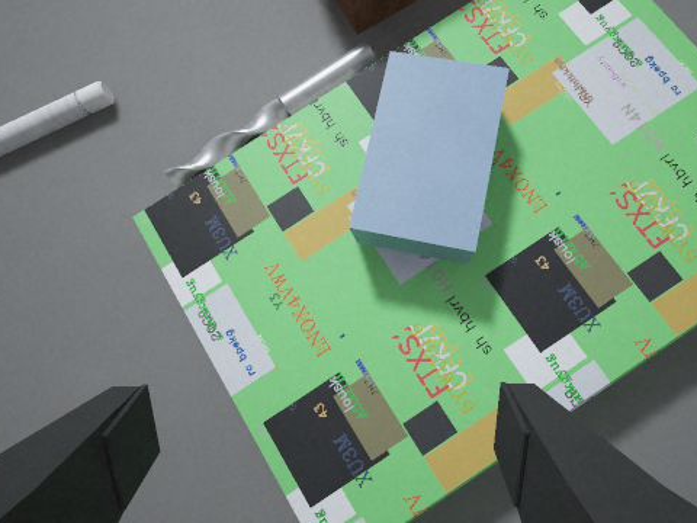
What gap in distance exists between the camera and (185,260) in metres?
0.174

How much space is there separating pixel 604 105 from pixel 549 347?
91mm

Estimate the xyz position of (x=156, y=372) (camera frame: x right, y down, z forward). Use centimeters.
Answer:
(-7.7, 4.5, 19.1)

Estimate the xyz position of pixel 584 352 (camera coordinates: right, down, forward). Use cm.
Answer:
(7.9, 3.0, 14.8)

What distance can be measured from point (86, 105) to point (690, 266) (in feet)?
0.814

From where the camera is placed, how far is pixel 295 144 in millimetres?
177

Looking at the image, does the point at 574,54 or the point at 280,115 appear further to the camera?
the point at 280,115

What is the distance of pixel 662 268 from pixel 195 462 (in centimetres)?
18.5

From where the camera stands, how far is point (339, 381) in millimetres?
158

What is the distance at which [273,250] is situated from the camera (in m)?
0.170

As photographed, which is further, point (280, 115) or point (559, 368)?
point (280, 115)

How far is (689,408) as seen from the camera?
0.524 ft

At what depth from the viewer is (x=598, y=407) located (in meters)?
0.164

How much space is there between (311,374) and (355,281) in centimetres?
3.6

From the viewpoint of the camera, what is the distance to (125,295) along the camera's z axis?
0.652 feet

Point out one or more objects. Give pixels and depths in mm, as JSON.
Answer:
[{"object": "book", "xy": [552, 282], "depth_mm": 154}, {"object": "block", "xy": [430, 157], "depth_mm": 146}, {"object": "pen", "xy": [10, 137], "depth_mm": 210}]

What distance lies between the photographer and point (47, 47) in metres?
0.228
